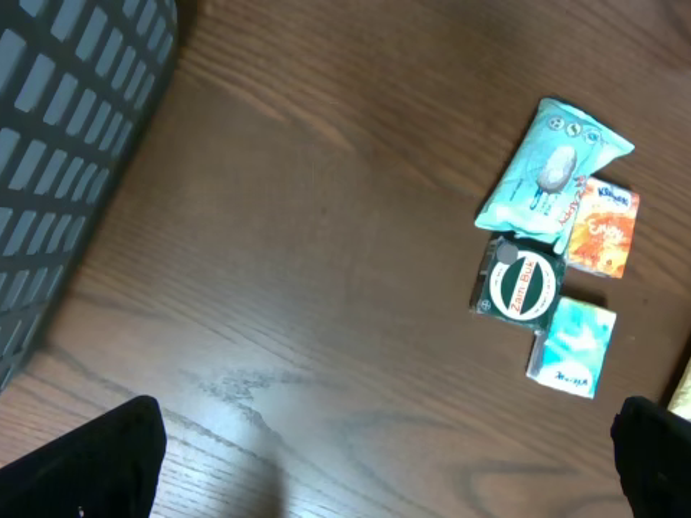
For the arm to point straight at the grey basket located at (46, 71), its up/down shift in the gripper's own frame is 2.2 inches up.
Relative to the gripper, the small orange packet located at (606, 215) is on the right.
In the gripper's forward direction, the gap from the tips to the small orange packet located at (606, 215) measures 11.3 inches.
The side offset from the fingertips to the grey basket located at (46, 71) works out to 6.0 inches left.
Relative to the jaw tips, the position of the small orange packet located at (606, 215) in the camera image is higher.
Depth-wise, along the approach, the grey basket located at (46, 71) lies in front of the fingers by 6.0 inches.
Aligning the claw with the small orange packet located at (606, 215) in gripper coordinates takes 7.1 inches right and 2.5 inches down.
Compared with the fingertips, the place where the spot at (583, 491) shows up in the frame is lower.
